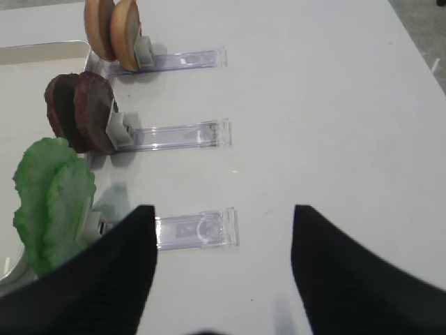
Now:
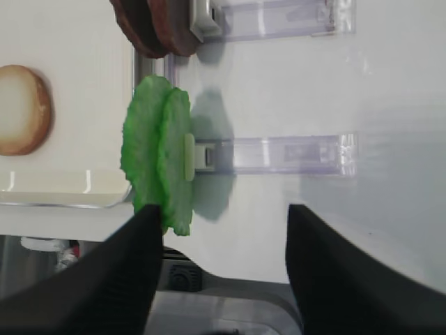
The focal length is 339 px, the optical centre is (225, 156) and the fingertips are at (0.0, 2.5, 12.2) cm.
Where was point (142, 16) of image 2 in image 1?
[68, 115]
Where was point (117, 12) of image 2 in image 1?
[49, 107]
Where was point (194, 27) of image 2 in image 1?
[109, 131]
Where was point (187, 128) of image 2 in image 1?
[86, 193]
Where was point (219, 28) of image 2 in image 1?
[131, 140]
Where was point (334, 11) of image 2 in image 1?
[216, 132]
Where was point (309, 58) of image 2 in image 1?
[199, 160]
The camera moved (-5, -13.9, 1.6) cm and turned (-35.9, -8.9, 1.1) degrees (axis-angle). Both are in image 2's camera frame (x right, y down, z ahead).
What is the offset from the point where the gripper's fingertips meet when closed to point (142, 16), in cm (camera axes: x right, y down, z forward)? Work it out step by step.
Match in image 1: (68, 115)
Lens distortion: small
With the camera's turn undone = (68, 115) rotated by (35.9, 8.9, -1.1) degrees = (86, -140)
Disparity in y = -140 - 16 = -156 px
Pixels from centre = -140 - 156 = -296 px
Depth = (focal length * move down - pixels from centre * move ahead) / disparity = (339 * (-13.9) - (-296) * 1.6) / (-156) = (-4712.1 - (-473.6)) / (-156) = -4238.5 / (-156) = 27.2 cm
Right of the camera = (x - centre x) * depth / focal length = (142 - 225) * 27.2 / 339 = -6.7 cm
Down from the camera = (y - centre y) * depth / focal length = (16 - 156) * 27.2 / 339 = -11.2 cm
From the fingertips = (right, down, depth) - fingertips = (-6.7, -11.2, 27.2) - (0.0, 2.5, 12.2) = (-6.7, -13.7, 15.0) cm
Is that point where the fingertips would close? no
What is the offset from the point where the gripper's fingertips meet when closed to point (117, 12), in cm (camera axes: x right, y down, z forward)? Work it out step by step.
Match in image 1: (49, 107)
Lens distortion: small
With the camera's turn undone = (49, 107) rotated by (35.9, 8.9, -1.1) degrees = (61, -151)
Disparity in y = -151 - 12 = -163 px
Pixels from centre = -151 - 156 = -307 px
Depth = (focal length * move down - pixels from centre * move ahead) / disparity = (339 * (-13.9) - (-307) * 1.6) / (-163) = (-4712.1 - (-491.2)) / (-163) = -4220.9 / (-163) = 25.9 cm
Right of the camera ≈ -8.1 cm
Down from the camera ≈ -10.9 cm
From the fingertips = (right, down, depth) - fingertips = (-8.1, -10.9, 25.9) - (0.0, 2.5, 12.2) = (-8.1, -13.4, 13.7) cm
Is that point where the fingertips would close? no
